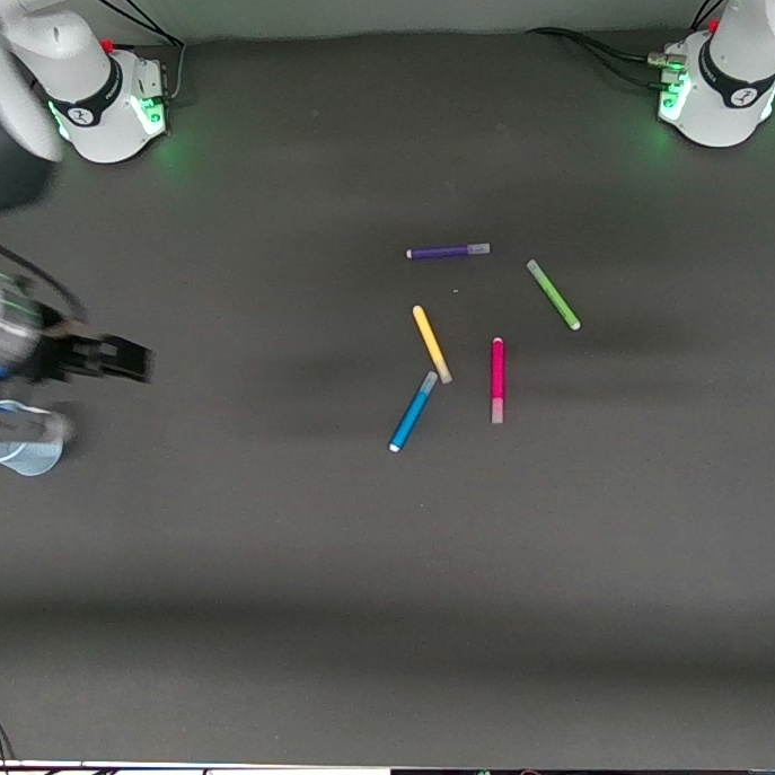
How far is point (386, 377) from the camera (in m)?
1.111
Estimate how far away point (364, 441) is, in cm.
107.8
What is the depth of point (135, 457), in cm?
108.0
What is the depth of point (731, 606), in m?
0.972
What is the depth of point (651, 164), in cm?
121.7
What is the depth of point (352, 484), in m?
1.055
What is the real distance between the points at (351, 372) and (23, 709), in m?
0.631
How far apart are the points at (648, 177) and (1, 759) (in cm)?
126.2
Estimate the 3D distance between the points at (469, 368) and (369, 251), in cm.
25.8
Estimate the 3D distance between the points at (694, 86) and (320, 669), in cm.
103.6
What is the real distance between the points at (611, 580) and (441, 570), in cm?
23.0
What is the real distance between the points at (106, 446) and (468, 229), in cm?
65.1
